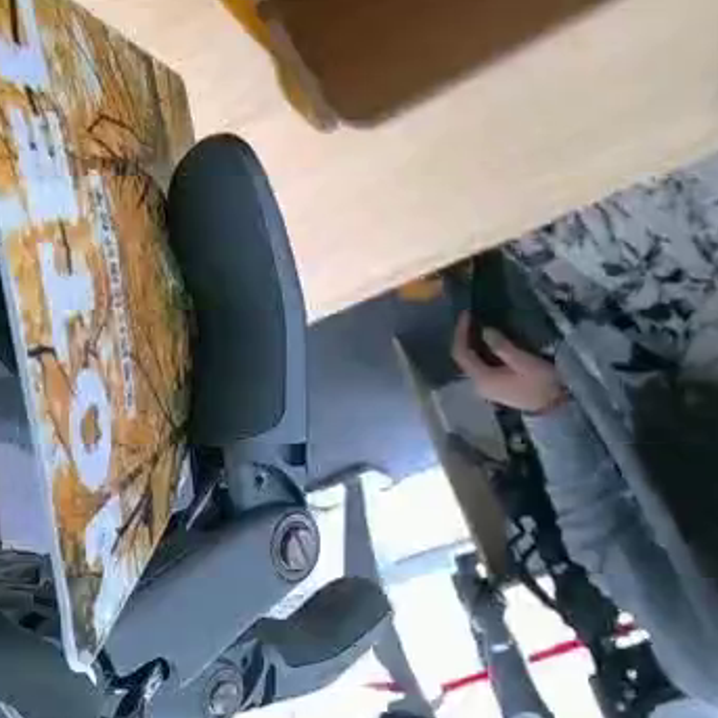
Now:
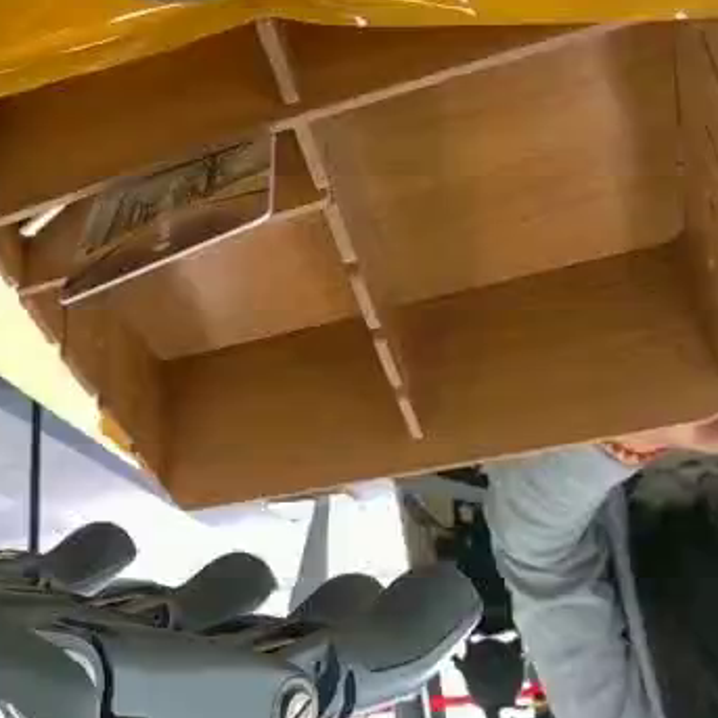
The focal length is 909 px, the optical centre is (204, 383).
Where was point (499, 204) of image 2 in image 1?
out of view
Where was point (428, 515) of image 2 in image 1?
[481, 454]
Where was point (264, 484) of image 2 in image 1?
[501, 32]
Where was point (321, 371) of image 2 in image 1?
out of view
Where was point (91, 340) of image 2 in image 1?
out of view
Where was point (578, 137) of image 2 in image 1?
out of view
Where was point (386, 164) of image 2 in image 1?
out of view
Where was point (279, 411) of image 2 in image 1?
out of view
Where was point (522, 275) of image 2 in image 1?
out of view
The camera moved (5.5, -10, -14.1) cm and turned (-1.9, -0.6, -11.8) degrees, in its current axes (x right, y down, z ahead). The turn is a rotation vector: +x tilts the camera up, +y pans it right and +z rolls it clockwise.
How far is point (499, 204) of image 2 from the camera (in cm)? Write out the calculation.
In image 1: out of view, so can't triangulate
Depth by eye ~ 28.9 cm
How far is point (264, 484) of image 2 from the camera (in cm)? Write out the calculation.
In image 1: (501, 32)
Lens distortion: small
Corrected for the turn = (501, 32) rotated by (1.9, 0.6, 11.8) degrees = (585, 66)
Disparity in y = 66 - 484 = -418 px
Pixels from centre = 66 - 383 = -317 px
Depth = (focal length * move down - pixels from centre * move ahead) / disparity = (909 * (-10) - (-317) * (-14.1)) / (-418) = (-9090 - 4469.7) / (-418) = -13559.7 / (-418) = 32.4 cm
